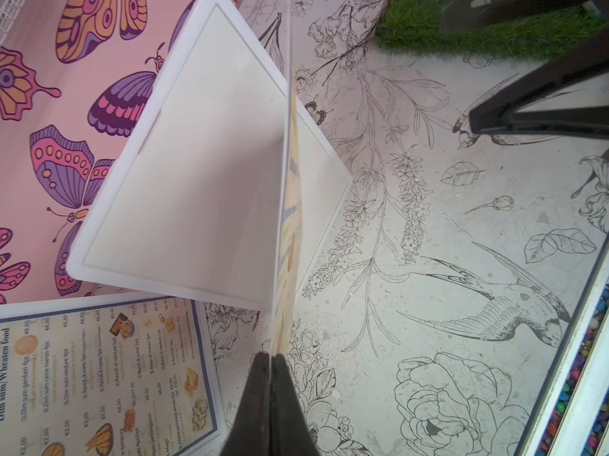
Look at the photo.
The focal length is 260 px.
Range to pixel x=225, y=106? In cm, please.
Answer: Approximately 21.6 centimeters
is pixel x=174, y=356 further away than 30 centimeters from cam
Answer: Yes
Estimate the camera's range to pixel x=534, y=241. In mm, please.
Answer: Approximately 358 millimeters
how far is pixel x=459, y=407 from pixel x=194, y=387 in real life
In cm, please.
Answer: Approximately 36.0 centimeters
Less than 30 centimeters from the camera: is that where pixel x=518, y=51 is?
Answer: No
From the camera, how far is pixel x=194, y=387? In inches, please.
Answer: Approximately 15.1 inches
